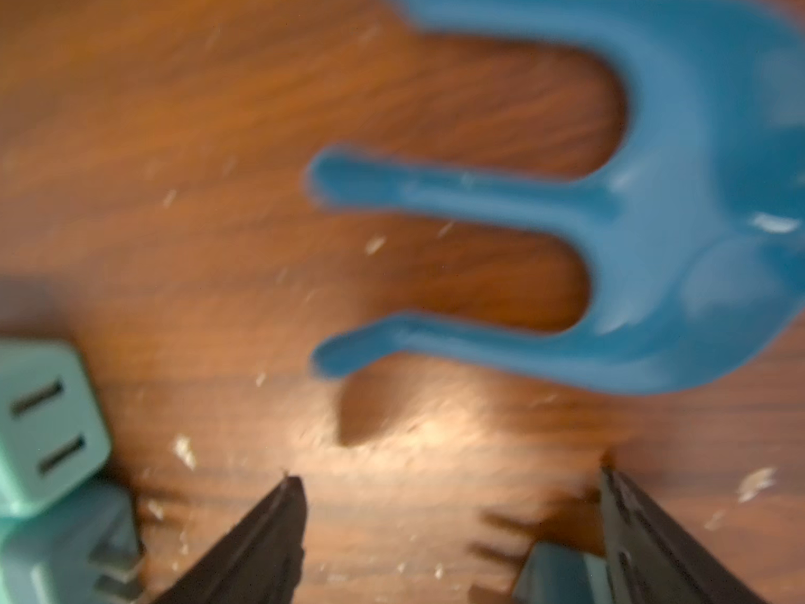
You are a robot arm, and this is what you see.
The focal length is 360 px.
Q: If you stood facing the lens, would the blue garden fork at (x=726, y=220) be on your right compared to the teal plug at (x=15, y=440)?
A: no
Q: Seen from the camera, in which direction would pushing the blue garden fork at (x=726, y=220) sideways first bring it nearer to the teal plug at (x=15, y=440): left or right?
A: left
